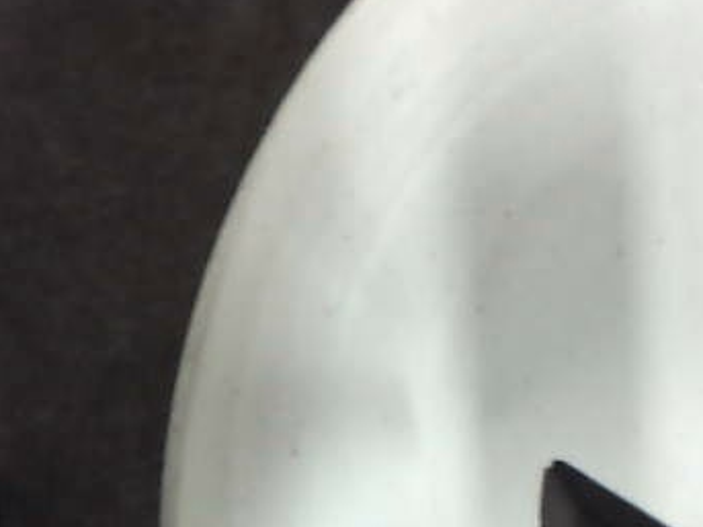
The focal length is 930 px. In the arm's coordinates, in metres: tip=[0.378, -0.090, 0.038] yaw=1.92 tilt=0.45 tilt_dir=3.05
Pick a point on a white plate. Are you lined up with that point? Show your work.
White plate: at (572, 206)
Where the gripper would land: (273, 488)
Gap right in the picture ≈ 0.049 m
Gap up in the picture ≈ 0.040 m
Picture right, in the arm's axes = (cos(yaw), sin(yaw)) = (cos(1.92), sin(1.92)) = (-0.342, 0.940)
Picture up, in the arm's axes = (-sin(yaw), cos(yaw)) = (-0.940, -0.342)
Move = gap right * picture right + gap up * picture up = 0.049 * (-0.342, 0.940) + 0.040 * (-0.940, -0.342) = (-0.054, 0.032) m
Goal = tip + move = (0.378, -0.090) + (-0.054, 0.032) = (0.324, -0.058) m
Length of the move = sqrt((-0.054)^2 + 0.032^2) = 0.063 m
Lined up (within 0.02 m)? 0.063 >= 0.02, so no
